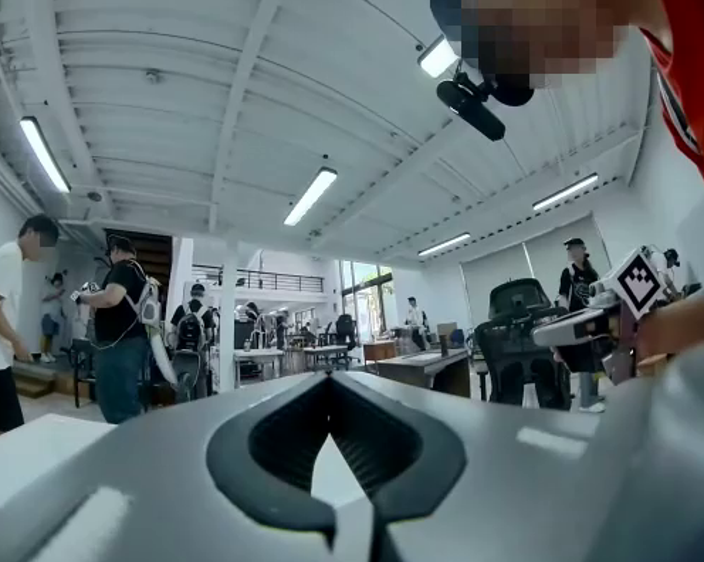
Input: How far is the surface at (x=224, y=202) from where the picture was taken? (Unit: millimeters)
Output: The surface at (x=224, y=202) sits about 2711 millimeters away.
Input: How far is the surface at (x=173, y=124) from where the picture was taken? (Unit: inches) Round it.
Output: It's 52 inches away.
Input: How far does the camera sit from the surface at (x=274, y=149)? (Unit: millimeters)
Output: Depth: 1972 millimeters.
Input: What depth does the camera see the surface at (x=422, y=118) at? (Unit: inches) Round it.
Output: 70 inches or so.
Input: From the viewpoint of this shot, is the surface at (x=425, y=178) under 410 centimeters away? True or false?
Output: True
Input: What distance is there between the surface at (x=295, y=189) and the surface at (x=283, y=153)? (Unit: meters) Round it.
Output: 0.65 meters
